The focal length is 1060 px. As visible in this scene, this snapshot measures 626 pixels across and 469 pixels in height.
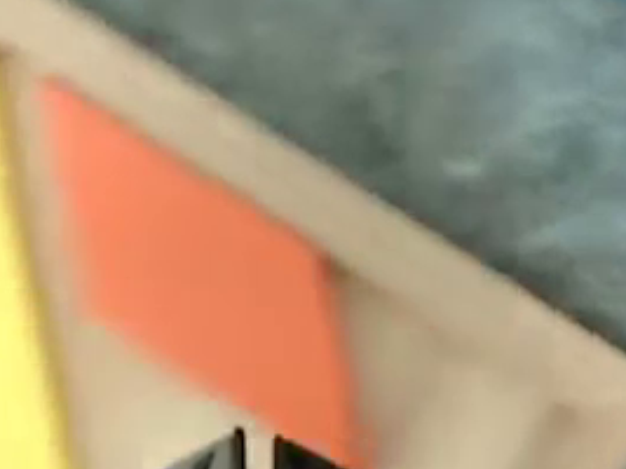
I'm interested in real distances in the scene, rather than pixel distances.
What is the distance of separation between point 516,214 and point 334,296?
0.028 meters

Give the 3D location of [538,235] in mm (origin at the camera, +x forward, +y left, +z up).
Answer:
(146, -31, 0)

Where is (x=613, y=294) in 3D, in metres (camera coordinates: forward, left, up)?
(0.143, -0.041, -0.008)

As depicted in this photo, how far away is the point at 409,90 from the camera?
15.2 cm

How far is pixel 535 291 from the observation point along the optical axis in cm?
14.7

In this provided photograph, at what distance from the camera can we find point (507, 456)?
14.1 centimetres

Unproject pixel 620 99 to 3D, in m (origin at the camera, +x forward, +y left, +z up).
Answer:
(0.145, -0.042, 0.018)

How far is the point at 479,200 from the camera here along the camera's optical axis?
14.8 cm

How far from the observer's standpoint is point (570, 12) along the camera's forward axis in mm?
149

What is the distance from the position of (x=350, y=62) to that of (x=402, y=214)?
0.023 m

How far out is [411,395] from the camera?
144 millimetres

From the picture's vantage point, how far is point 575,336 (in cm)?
13.6

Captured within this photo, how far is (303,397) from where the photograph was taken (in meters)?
0.144

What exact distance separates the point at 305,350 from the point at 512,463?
3.2 cm

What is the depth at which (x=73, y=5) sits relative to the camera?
15.9 centimetres

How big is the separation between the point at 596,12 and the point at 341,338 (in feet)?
0.187

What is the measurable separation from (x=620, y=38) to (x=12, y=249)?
0.088 meters
